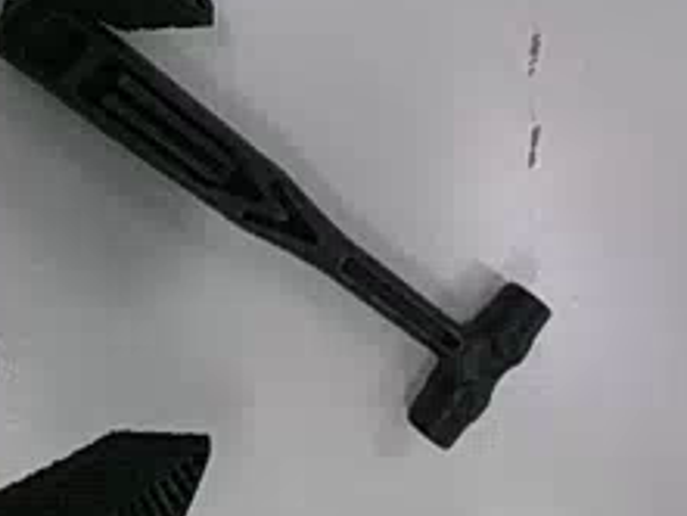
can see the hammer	Yes
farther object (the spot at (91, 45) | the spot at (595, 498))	The spot at (595, 498)
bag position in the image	Not in the image
